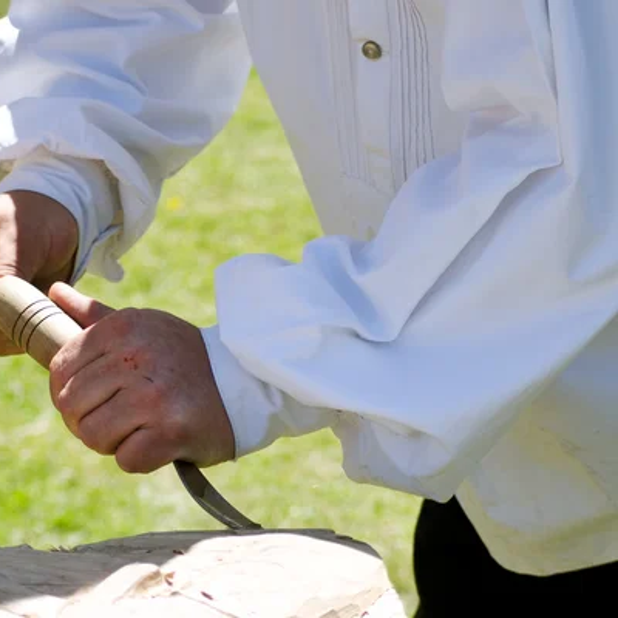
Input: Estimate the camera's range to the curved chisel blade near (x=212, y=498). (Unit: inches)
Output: 57 in
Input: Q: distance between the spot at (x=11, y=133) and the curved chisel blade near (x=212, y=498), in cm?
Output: 45 cm
